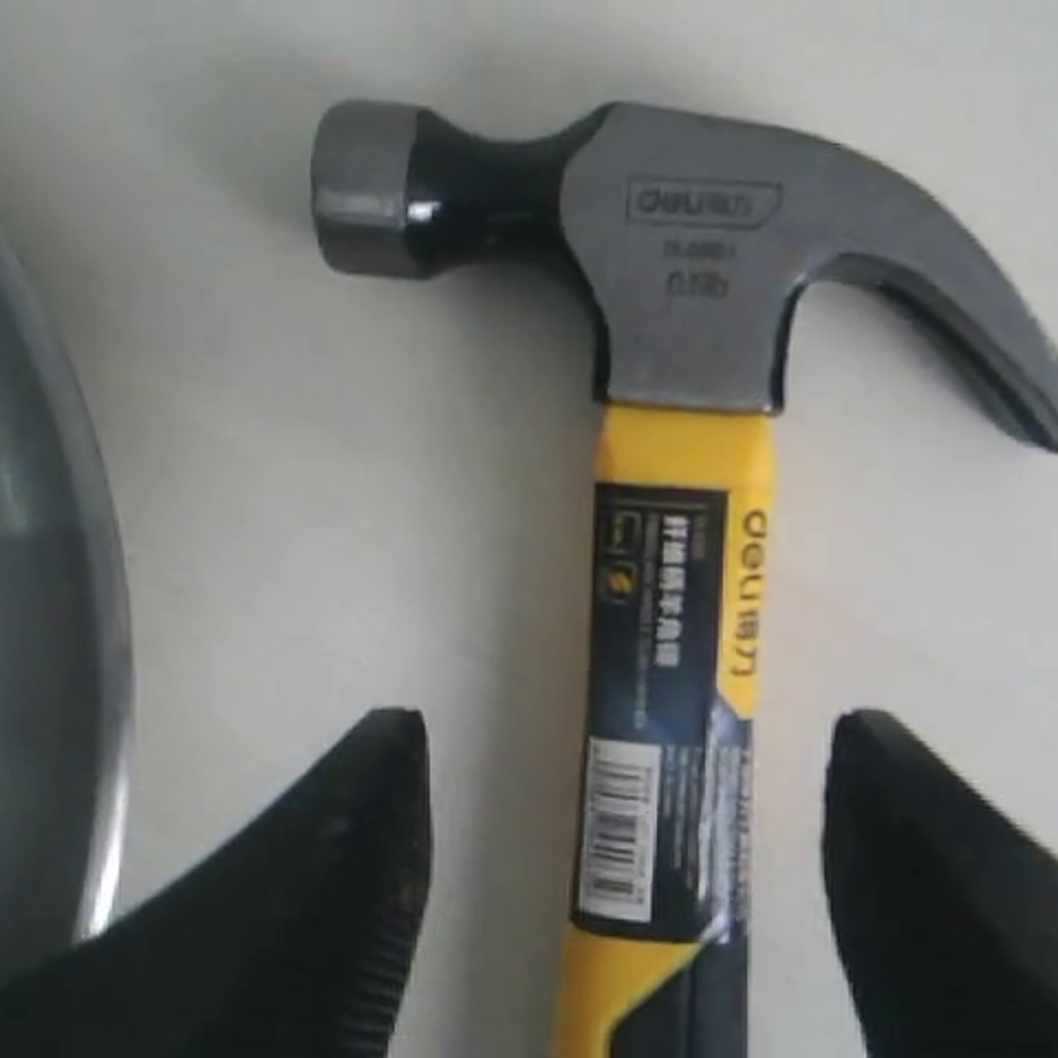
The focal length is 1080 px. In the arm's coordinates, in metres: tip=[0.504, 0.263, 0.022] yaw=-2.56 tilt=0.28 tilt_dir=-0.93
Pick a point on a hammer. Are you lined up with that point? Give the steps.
Hammer: at (688, 225)
Spot straight below the gripper: (635, 735)
Error right in the image: about 0.006 m
Error up in the image: about 0.065 m
Image right, in the arm's axes = (cos(yaw), sin(yaw)) = (cos(-2.56), sin(-2.56)) = (-0.836, -0.549)
Image up, in the arm's axes = (-sin(yaw), cos(yaw)) = (0.549, -0.836)
Move = error right * image right + error up * image up = 0.006 * (-0.836, -0.549) + 0.065 * (0.549, -0.836) = (0.031, -0.058) m
Target = tip + move = (0.504, 0.263) + (0.031, -0.058) = (0.535, 0.205) m
Length of the move = sqrt(0.031^2 + (-0.058)^2) = 0.066 m
Lined up (within 0.02 m)? 0.066 >= 0.02, so no
